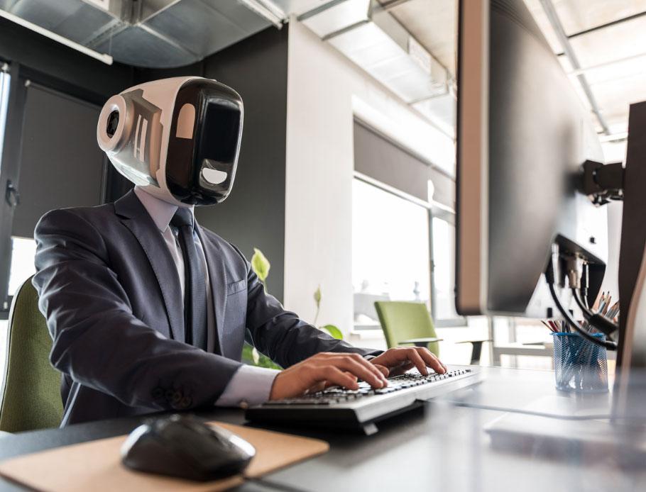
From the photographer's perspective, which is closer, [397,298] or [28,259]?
[28,259]

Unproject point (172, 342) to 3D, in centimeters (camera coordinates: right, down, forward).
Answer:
(-23, 15, 77)

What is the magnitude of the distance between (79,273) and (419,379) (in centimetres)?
61

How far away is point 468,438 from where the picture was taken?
0.59 meters

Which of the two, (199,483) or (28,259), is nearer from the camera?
(199,483)

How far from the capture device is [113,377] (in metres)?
0.74

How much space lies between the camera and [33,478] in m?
0.43

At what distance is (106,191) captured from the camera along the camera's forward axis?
3814 millimetres

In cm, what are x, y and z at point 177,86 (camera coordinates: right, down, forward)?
(-30, -33, 105)

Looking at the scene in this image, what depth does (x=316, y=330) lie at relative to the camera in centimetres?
124

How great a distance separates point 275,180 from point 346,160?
83 centimetres

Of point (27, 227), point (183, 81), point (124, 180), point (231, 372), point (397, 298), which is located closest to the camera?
point (231, 372)

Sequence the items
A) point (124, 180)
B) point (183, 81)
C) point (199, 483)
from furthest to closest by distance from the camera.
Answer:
point (124, 180) → point (183, 81) → point (199, 483)

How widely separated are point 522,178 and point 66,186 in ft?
11.9

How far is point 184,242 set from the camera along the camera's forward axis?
45.8 inches

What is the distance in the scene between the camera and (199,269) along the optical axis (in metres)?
1.15

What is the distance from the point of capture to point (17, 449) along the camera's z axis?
20.7 inches

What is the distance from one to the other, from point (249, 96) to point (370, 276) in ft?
6.29

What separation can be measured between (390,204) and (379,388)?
4.44 meters

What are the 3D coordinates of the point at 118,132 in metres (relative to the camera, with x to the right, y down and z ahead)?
(-0.44, -0.24, 1.08)

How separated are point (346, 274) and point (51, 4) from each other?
254 cm

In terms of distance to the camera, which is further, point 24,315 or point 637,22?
point 637,22

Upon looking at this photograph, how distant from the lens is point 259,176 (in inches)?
136
